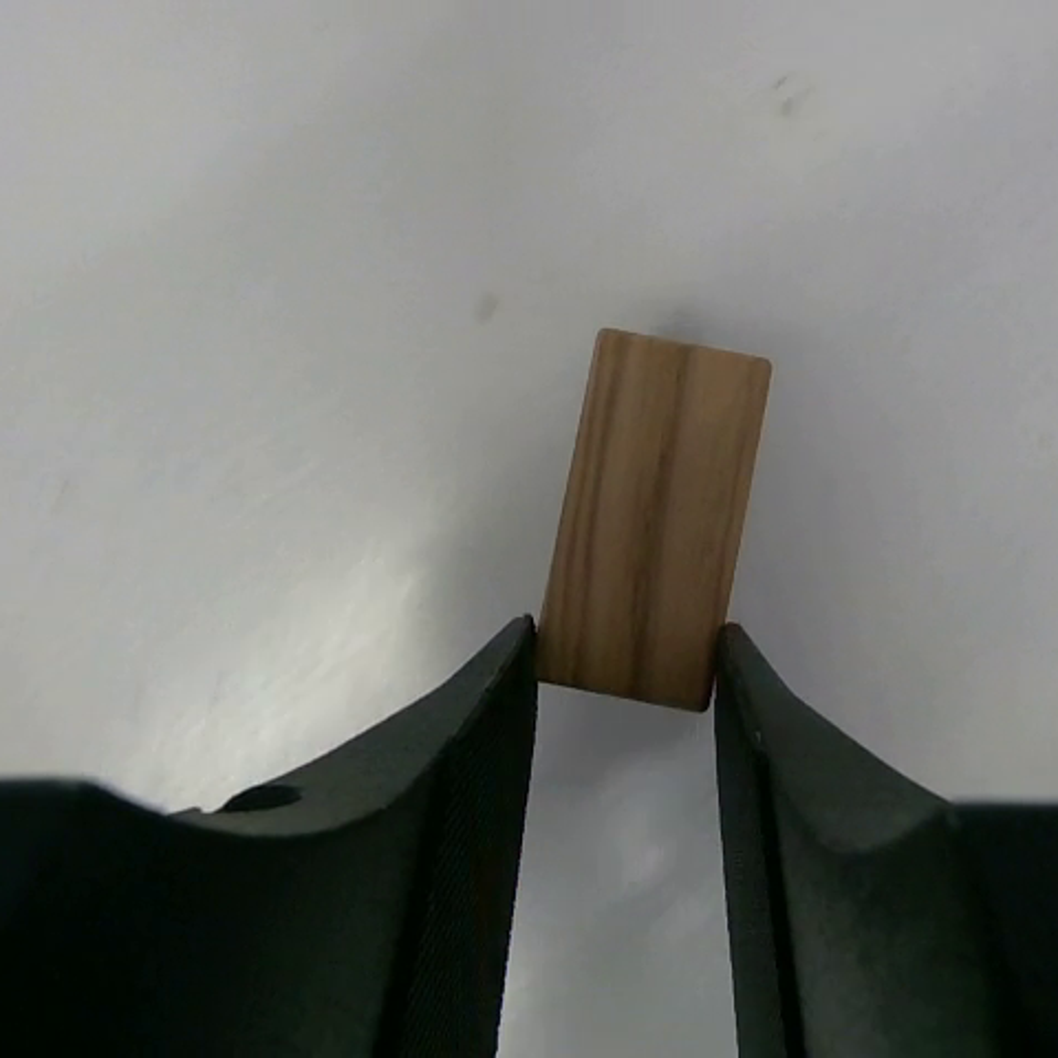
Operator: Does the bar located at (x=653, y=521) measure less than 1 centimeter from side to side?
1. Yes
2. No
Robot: 2.
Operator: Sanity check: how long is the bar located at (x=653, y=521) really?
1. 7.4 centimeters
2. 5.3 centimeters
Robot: 2.
